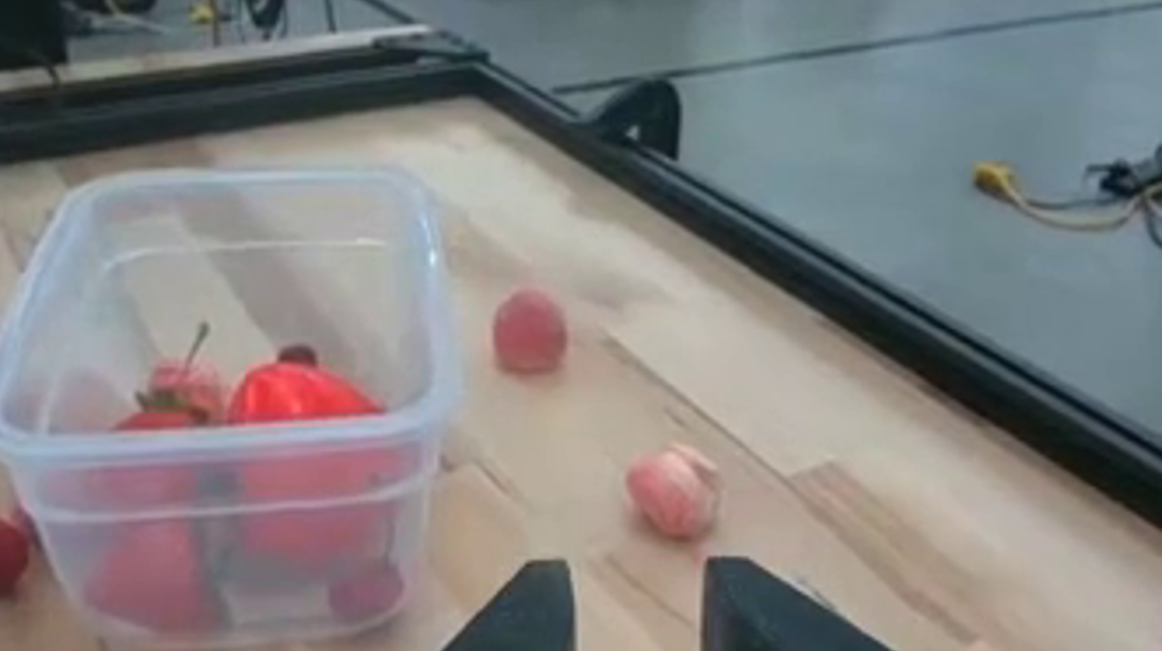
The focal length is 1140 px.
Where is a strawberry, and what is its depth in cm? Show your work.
Position in the image: (148, 579)
Endpoints: (92, 579), (208, 579)
Size in the image = 208 − 92 = 116 px
Real size ≈ 3.0 cm
Depth = focal length × real size / size in the image = 1140 × 3.0 / 116 = 29.5 cm
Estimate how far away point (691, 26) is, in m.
4.046
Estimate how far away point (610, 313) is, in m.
0.508
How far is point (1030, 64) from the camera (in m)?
3.850
